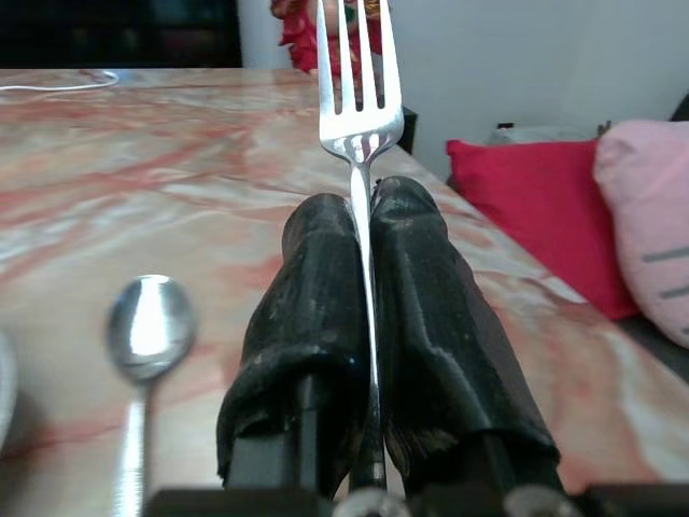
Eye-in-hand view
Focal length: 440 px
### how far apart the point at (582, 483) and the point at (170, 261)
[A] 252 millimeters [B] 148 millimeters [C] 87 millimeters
[A]

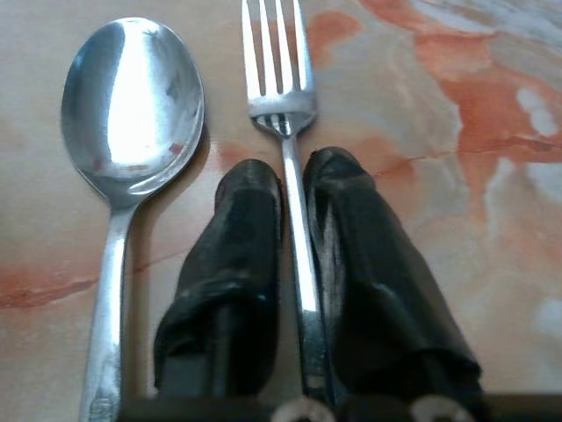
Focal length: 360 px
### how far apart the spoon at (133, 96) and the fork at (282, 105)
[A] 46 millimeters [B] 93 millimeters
[A]

